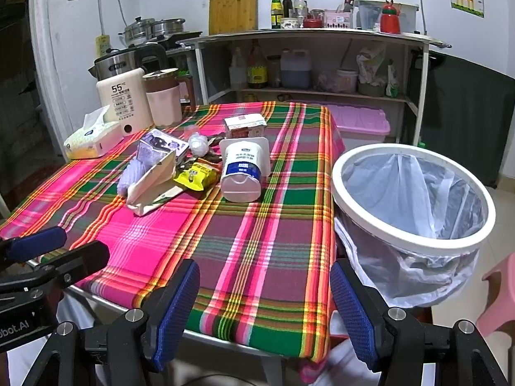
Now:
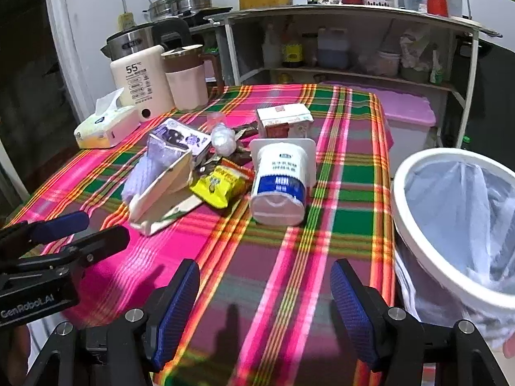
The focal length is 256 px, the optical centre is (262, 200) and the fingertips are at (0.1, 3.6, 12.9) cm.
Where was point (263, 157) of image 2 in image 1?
[229, 152]
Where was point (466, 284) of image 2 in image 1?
[399, 234]
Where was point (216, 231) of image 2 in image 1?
[195, 209]
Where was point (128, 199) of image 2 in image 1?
[124, 189]
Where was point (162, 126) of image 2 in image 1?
[149, 134]
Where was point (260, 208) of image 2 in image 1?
[228, 187]
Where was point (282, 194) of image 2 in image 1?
[243, 174]
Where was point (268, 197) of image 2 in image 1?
[233, 177]
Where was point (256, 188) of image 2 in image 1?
[224, 172]
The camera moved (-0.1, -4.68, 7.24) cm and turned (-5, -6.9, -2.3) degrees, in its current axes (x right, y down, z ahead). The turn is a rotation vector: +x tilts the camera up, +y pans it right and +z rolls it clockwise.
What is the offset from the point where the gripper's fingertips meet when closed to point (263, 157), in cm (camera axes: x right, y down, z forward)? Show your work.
In image 1: (229, 152)
Lens distortion: small
Corrected for the turn = (229, 152) rotated by (5, 6.9, 2.3) degrees = (262, 128)
Disparity in y = 128 - 157 = -29 px
Pixels from centre = 128 - 200 = -72 px
Depth = (focal length × move down - pixels from centre × move ahead) / disparity = (256 × (-4.68) - (-72) × 7.24) / (-29) = (-1198.08 - (-521.28)) / (-29) = -676.8 / (-29) = 23.3 cm
Right of the camera = (x - centre x) × depth / focal length = (263 - 262) × 23.3 / 256 = 0.1 cm
Down from the camera = (y - centre y) × depth / focal length = (157 - 200) × 23.3 / 256 = -3.9 cm
From the fingertips = (right, down, depth) - fingertips = (0.1, -3.9, 23.3) - (0.1, 3.6, 12.9) = (0.0, -7.5, 10.4) cm
Between the fingers? no
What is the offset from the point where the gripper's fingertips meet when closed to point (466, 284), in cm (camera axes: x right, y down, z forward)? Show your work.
In image 1: (399, 234)
Lens distortion: too large to triangulate
Depth by eye ≈ 14.0 cm
Right of the camera ≈ 15.6 cm
Down from the camera ≈ 6.3 cm
From the fingertips = (right, down, depth) - fingertips = (15.6, 6.3, 14.0) - (0.1, 3.6, 12.9) = (15.5, 2.7, 1.1) cm
Between the fingers? no
